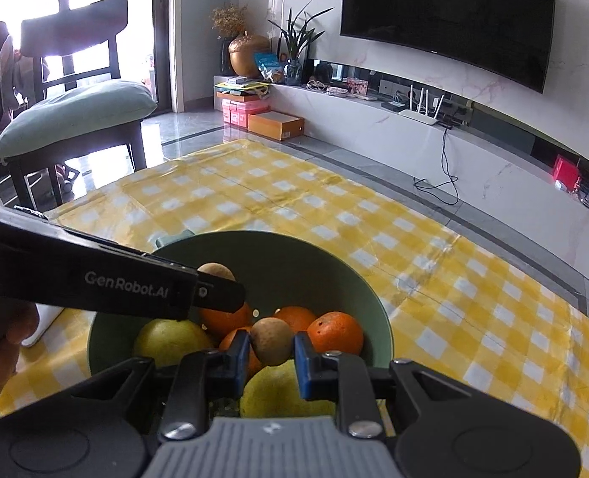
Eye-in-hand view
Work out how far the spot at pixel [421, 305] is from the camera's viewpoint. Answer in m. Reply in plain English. The spot at pixel [421, 305] has a depth from the camera of 0.32 m.
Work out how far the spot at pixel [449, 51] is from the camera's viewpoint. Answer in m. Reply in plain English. The spot at pixel [449, 51] has a depth from the camera of 1.30 m.
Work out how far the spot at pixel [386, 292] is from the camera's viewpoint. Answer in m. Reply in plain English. The spot at pixel [386, 292] has a depth from the camera of 0.33 m.
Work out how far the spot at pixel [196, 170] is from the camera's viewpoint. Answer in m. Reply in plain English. The spot at pixel [196, 170] has a depth from the camera of 0.54 m.
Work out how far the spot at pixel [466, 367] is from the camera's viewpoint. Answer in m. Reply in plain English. The spot at pixel [466, 367] has a depth from the camera of 0.26 m.
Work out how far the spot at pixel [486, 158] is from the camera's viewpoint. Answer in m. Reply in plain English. The spot at pixel [486, 158] has a depth from the camera of 1.29 m.
